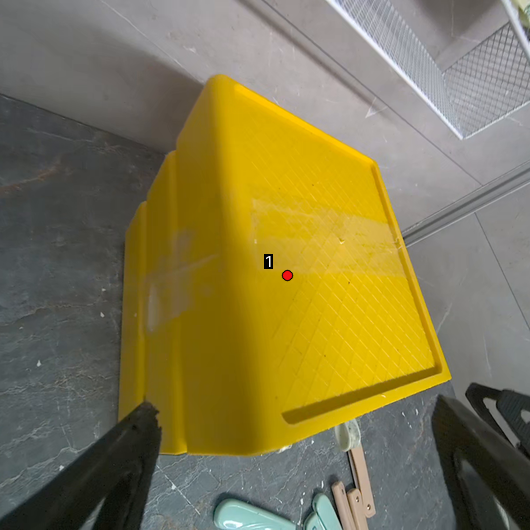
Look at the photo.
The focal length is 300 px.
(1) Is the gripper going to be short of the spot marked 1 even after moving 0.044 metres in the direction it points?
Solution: Yes.
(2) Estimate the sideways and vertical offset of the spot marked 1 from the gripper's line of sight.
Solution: Left: 0.006 metres, then up: 0.005 metres.
